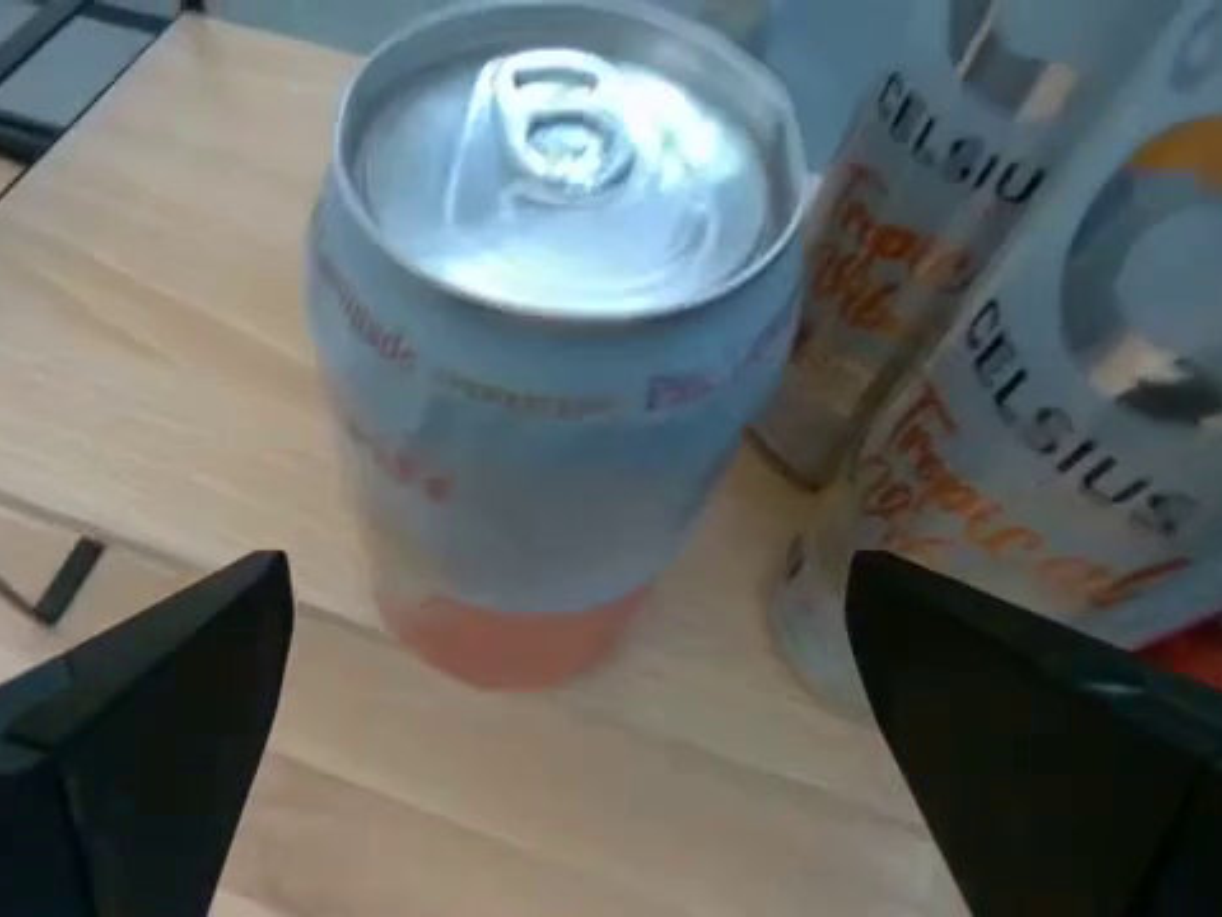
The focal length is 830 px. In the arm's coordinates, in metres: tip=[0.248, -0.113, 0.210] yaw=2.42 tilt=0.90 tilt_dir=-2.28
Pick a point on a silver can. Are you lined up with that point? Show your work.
Silver can: pixel (1006, 67)
Spot straight below the gripper: (538, 825)
Offset right in the image ≈ 0.064 m
Offset up in the image ≈ 0.072 m
Image right, in the arm's axes = (cos(yaw), sin(yaw)) = (cos(2.42), sin(2.42)) = (-0.751, 0.661)
Image up, in the arm's axes = (-sin(yaw), cos(yaw)) = (-0.661, -0.751)
Move = offset right · image right + offset up · image up = 0.064 · (-0.751, 0.661) + 0.072 · (-0.661, -0.751) = (-0.096, -0.012) m
Target = tip + move = (0.248, -0.113) + (-0.096, -0.012) = (0.152, -0.125) m
Length of the move = √((-0.096)² + (-0.012)²) = 0.097 m
Lined up (within 0.02 m)? 0.097 ≥ 0.02, so no
